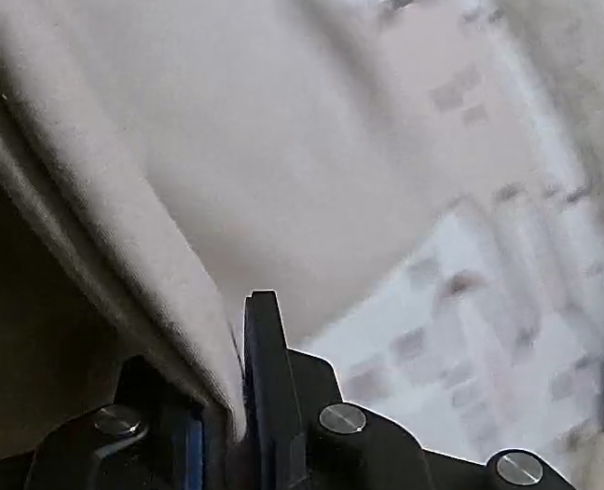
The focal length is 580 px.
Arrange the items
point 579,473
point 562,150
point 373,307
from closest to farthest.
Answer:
point 373,307 < point 579,473 < point 562,150

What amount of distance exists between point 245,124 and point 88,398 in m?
0.13

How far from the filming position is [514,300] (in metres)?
0.43

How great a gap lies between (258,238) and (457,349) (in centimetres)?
17.0

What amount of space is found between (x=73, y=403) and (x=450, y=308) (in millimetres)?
249

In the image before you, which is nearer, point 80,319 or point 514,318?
point 80,319

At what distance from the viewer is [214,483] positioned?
0.289ft

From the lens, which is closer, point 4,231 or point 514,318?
point 4,231

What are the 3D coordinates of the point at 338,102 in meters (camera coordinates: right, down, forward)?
(0.020, -0.074, 0.296)

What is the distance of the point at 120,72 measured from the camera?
0.20m

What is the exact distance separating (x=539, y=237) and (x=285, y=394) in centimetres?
49.7

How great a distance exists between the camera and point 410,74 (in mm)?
431

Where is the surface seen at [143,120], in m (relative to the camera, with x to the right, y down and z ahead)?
(-0.056, -0.044, 0.196)

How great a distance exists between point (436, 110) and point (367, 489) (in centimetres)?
40.5

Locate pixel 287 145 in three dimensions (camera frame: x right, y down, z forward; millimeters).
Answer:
(-6, -44, 252)

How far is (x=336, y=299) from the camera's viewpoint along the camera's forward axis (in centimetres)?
25.4

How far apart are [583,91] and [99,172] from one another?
853 mm

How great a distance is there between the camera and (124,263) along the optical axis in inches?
3.32

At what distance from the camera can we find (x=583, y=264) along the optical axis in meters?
0.63

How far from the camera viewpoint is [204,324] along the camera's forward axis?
0.09 metres

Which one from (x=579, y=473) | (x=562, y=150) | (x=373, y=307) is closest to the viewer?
(x=373, y=307)

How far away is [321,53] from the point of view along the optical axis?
0.30m

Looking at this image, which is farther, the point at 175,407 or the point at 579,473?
the point at 579,473
